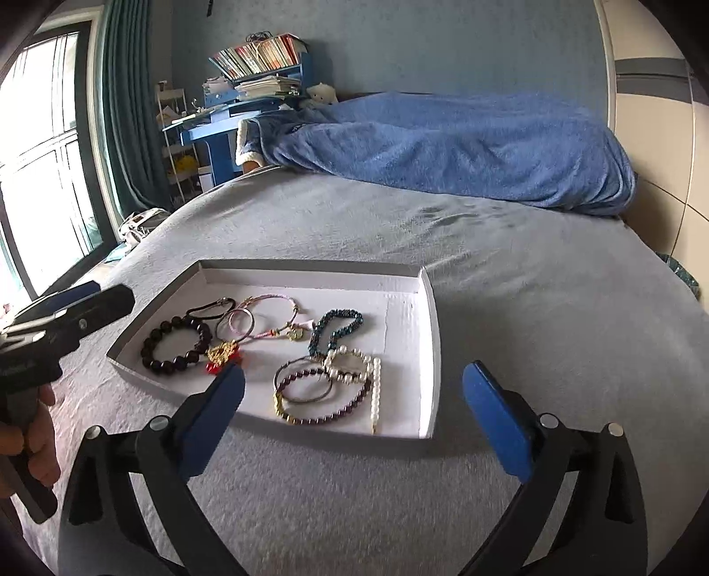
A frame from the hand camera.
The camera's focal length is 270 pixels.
What distance is there between the bed at pixel (532, 310) and the blue blanket at pixel (443, 146)? No need to be exact. -> Approximately 24 inches.
Please tell me the depth of the blue blanket at pixel (443, 146) as seen from the camera. No need to be exact. -> Approximately 27 inches.
Could you estimate how far the shallow white tray at pixel (428, 337) is from the camera? No need to be exact. -> Approximately 8 inches.
Guess how far the bed at pixel (532, 310) is from the lens. No need to be exact. -> Approximately 11 inches.
depth check: the point at (532, 290) beyond the point at (310, 443)? Return a boolean. -> True
Guess how far the point at (264, 406) is from the lens. No need to be exact. -> Approximately 8 inches.
